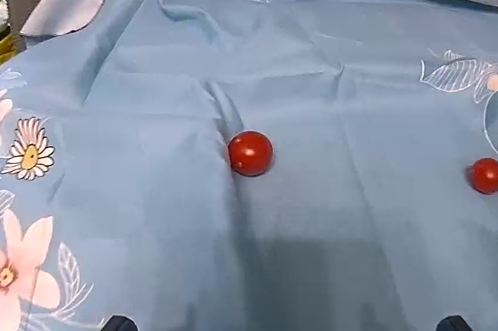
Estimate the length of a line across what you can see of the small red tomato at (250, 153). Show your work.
Physical size ~ 3.2 cm
Endpoints: (250, 130), (250, 176)
Size in the image = 176 - 130 = 46 px
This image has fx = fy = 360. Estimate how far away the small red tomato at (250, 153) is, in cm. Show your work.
Depth = focal length * physical size / size in the image = 360 * 3.2 / 46 = 25.0 cm
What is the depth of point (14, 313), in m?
0.165
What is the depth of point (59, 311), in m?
0.172
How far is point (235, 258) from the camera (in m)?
0.180
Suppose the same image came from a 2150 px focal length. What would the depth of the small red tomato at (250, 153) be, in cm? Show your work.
Depth = focal length * physical size / size in the image = 2150 * 3.2 / 46 = 149.6 cm
